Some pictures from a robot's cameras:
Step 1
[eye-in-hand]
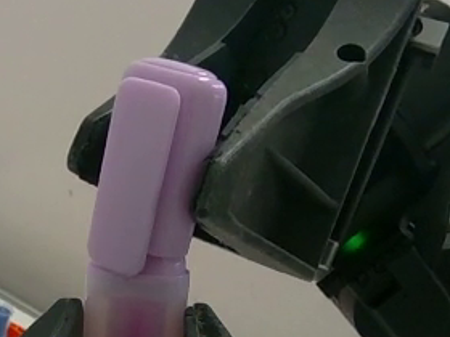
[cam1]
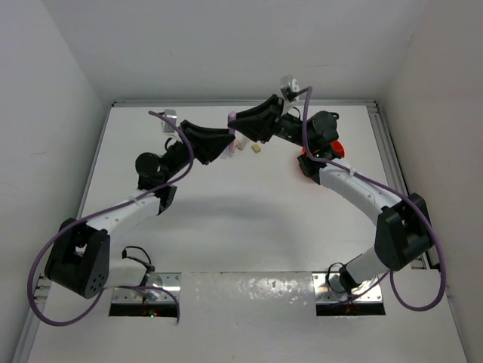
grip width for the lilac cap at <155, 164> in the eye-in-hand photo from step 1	2.0 cm
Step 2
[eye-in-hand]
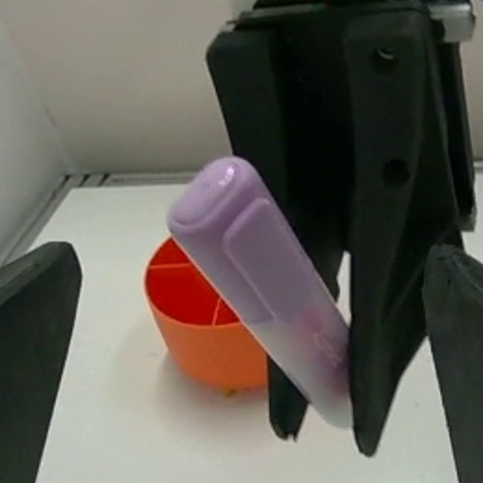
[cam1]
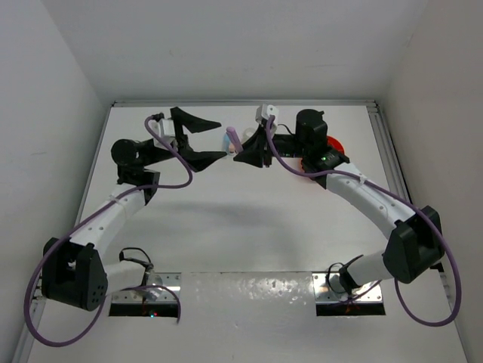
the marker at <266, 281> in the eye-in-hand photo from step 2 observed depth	16.9 cm
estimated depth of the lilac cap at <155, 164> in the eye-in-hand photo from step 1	12.8 cm
